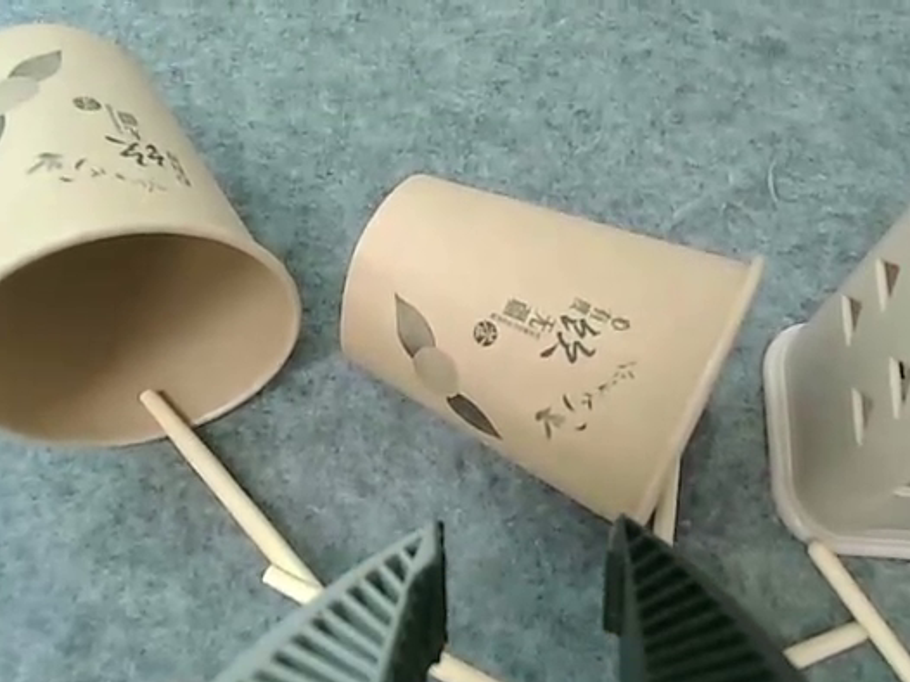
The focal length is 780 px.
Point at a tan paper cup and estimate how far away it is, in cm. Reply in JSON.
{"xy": [127, 281], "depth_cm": 22.0}
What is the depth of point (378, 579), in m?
0.112
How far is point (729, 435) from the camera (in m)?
0.224
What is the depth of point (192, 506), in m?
0.200
